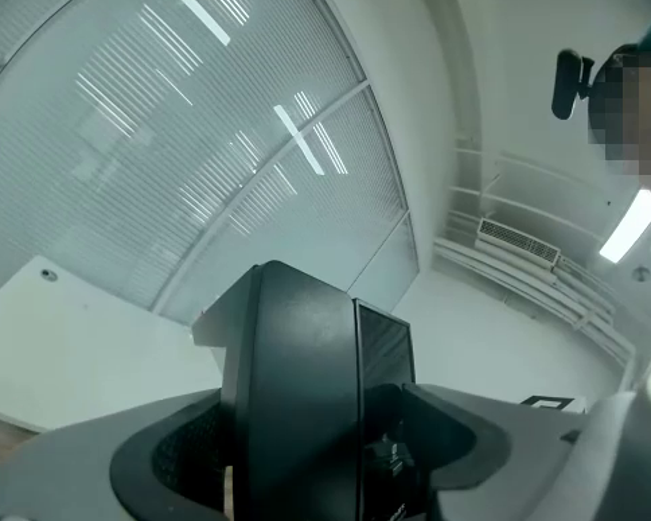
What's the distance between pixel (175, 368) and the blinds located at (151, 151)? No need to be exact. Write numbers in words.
Seven hundred sixty-seven millimetres.

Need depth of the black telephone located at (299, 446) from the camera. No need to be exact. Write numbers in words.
Sixty-five millimetres.

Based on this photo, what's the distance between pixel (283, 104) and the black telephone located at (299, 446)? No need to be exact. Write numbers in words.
One thousand seventy-three millimetres.

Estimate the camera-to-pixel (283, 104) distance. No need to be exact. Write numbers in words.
Seven hundred ninety-one millimetres.

